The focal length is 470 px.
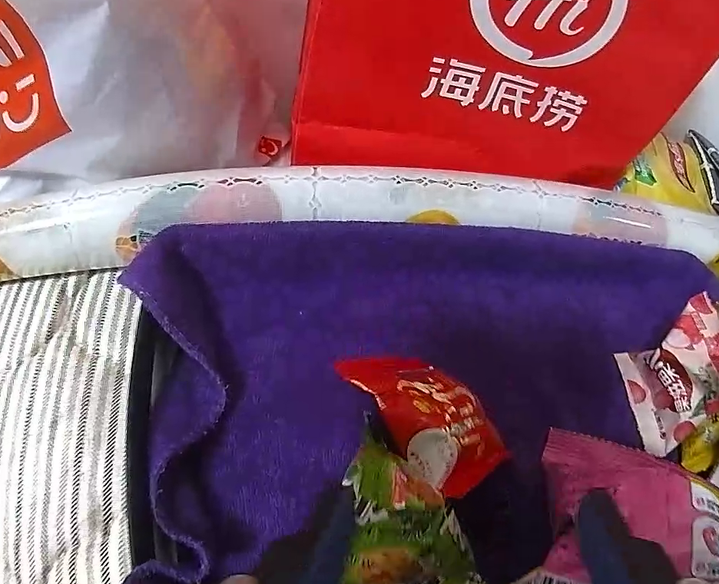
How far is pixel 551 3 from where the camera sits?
19.6 cm

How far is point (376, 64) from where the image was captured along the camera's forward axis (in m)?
0.231

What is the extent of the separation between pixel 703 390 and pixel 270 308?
0.706ft

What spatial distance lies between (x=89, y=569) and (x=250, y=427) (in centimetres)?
9.2

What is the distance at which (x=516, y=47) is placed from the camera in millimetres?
219

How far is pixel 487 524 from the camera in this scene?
0.551 ft

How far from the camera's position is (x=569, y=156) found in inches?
10.80

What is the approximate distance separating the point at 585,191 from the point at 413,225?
0.376 feet

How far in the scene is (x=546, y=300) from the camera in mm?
255

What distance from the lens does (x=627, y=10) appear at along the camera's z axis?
0.192 m

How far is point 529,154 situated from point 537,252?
0.229 ft

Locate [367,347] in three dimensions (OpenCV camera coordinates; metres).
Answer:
(0.004, 0.025, 0.218)

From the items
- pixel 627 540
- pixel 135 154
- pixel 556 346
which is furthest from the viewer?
pixel 556 346

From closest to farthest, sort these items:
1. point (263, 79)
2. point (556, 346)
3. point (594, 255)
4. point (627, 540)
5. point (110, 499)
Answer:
1. point (627, 540)
2. point (110, 499)
3. point (556, 346)
4. point (594, 255)
5. point (263, 79)

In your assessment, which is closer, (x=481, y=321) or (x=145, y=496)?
(x=145, y=496)

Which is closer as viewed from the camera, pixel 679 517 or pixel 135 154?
pixel 679 517

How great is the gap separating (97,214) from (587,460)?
24.3 centimetres

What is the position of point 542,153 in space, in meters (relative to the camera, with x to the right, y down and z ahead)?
(0.110, -0.091, 0.274)

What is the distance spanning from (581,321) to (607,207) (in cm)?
7.5

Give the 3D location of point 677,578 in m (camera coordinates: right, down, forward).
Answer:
(0.056, 0.051, 0.059)

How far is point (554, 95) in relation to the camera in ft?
0.792

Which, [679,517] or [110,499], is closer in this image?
[679,517]

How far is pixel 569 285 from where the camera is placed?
0.854ft
